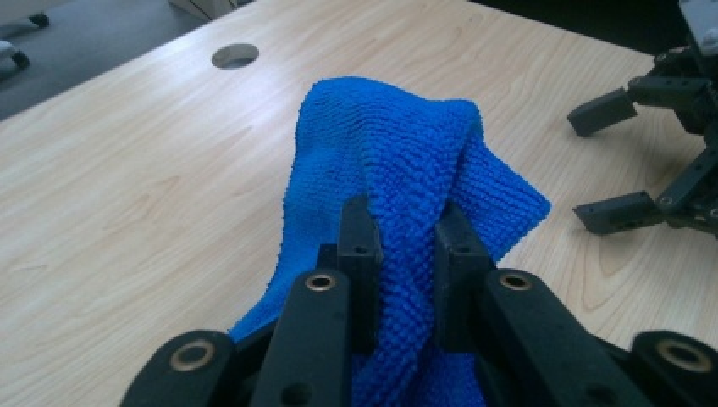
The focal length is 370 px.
The camera sees point <688, 78> at a depth of 219 mm.
Point <105, 100> sits 344 mm from the camera.
Point <127, 34> lies at roughly 1587 mm from the camera.
Comparing how far point <151, 44> and point <439, 72> are from the camera, the farther is point <151, 44>.
